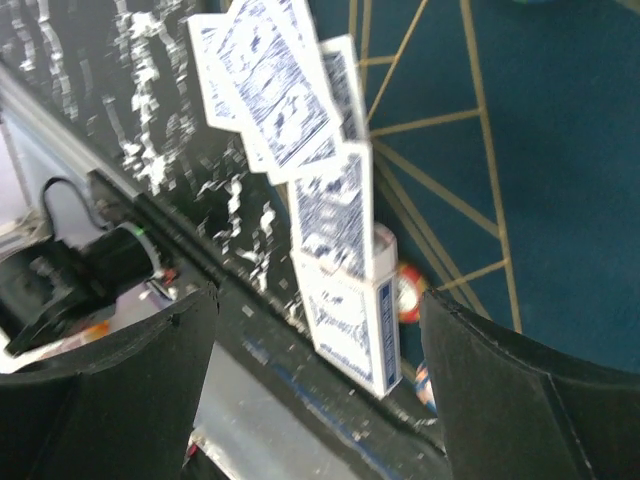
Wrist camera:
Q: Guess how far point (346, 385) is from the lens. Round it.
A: 35 cm
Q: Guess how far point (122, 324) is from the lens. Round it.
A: 67 cm
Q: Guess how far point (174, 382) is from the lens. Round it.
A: 11 cm
